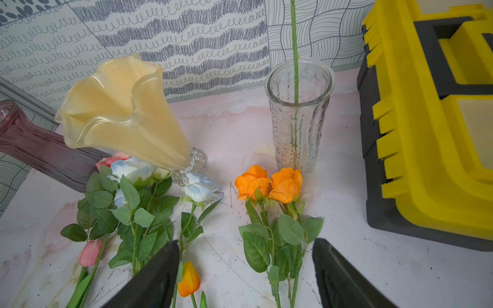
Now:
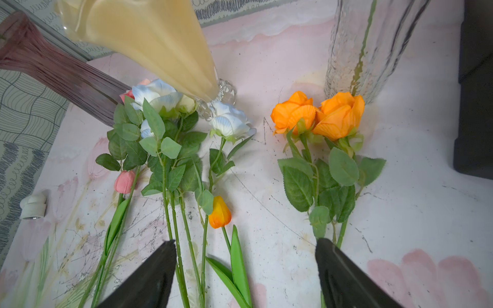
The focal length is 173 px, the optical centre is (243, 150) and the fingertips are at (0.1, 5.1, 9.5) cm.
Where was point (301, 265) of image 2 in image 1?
out of view
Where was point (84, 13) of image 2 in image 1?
[85, 130]
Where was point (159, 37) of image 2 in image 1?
[142, 136]
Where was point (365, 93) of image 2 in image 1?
[302, 167]
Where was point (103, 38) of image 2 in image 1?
[97, 143]
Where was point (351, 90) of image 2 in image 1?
[291, 165]
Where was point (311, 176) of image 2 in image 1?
[267, 238]
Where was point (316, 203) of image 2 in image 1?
[273, 262]
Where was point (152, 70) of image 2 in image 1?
[133, 155]
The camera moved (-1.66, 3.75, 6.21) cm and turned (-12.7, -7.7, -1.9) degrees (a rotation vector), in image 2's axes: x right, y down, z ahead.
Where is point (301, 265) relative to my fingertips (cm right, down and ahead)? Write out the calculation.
Same point in image 1: out of view, so can't triangulate
Depth ≈ 23.4 cm
Right of the camera ≈ 7.8 cm
Down from the camera ≈ 14.6 cm
Offset = (right, down, depth) - fingertips = (7.8, 14.6, 23.4) - (0.1, 5.1, 9.5) = (7.7, 9.5, 13.9) cm
Between the fingers? no
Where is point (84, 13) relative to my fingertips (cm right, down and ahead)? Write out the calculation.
Same point in image 1: (85, 130)
Lens distortion: small, but non-square pixels can throw off triangulation
Depth ≈ 14.5 cm
Right of the camera ≈ -13.5 cm
Down from the camera ≈ -10.8 cm
Offset = (right, down, depth) - fingertips = (-13.5, -10.8, 14.5) - (0.1, 5.1, 9.5) = (-13.6, -15.9, 5.0) cm
Between the fingers? no
